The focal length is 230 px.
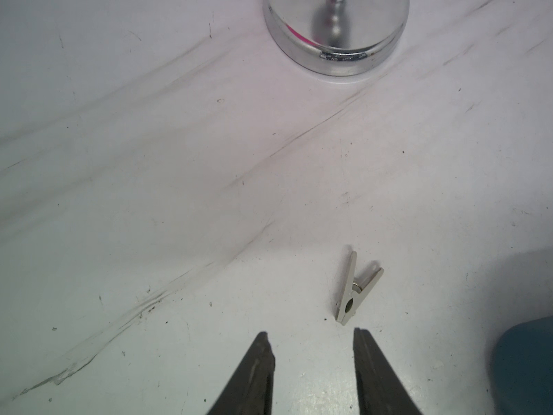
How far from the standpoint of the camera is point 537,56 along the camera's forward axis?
220 mm

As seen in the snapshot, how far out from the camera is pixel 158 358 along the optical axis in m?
0.195

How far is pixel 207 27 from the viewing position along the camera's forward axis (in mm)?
236

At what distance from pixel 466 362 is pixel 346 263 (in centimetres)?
13.1

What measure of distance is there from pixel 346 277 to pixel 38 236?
252mm

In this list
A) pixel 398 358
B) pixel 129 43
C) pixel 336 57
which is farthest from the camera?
pixel 129 43

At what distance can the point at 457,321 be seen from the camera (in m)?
0.187

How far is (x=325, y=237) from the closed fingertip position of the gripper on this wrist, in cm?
11.6

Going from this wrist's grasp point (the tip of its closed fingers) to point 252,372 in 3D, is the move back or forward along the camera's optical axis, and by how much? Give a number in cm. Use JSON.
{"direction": "back", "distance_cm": 2.3}

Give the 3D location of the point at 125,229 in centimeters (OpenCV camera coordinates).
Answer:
(-12.3, 1.7, 21.1)

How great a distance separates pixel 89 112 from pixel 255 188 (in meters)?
0.158

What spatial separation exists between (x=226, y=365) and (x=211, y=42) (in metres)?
0.270

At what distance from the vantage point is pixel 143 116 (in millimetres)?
224

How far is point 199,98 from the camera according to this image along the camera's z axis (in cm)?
22.5

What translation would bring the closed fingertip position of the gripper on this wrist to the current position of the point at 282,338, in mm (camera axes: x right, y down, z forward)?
(-6, 51, 97)

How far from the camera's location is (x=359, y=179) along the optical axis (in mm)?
209

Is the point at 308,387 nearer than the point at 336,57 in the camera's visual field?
Yes

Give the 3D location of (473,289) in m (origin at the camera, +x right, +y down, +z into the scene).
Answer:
(0.179, 0.070, 0.190)

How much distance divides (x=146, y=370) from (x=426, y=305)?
0.769 ft

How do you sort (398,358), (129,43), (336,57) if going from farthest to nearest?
(129,43) → (336,57) → (398,358)

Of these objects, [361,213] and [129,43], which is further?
[129,43]

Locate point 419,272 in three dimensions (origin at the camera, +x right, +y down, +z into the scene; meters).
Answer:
(0.129, 0.055, 0.194)

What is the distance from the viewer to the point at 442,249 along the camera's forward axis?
0.644 feet

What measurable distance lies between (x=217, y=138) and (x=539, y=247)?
1.044ft

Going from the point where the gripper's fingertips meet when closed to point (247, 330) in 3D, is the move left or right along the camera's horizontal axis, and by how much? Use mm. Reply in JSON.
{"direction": "left", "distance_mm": 35}

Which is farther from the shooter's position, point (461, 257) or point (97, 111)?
point (97, 111)

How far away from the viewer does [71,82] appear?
231mm
